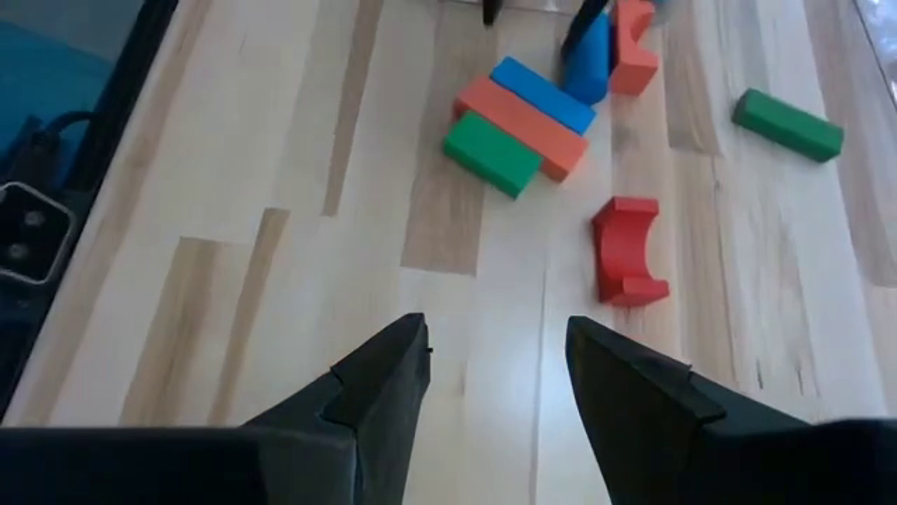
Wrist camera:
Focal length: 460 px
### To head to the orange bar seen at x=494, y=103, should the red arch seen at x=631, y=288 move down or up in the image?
Up.

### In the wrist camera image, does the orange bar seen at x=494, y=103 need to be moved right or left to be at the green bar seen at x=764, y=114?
Right.

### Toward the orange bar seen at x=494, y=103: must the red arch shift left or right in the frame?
Left.

